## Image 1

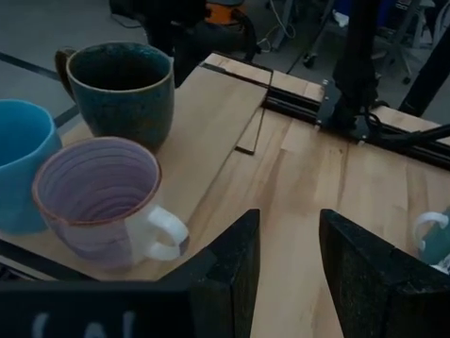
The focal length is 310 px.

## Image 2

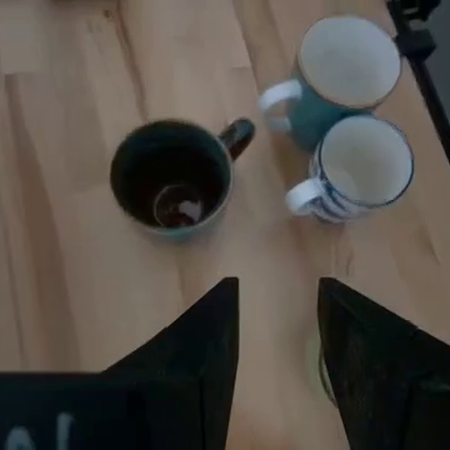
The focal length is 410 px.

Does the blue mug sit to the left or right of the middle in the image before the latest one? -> left
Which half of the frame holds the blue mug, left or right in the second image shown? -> right
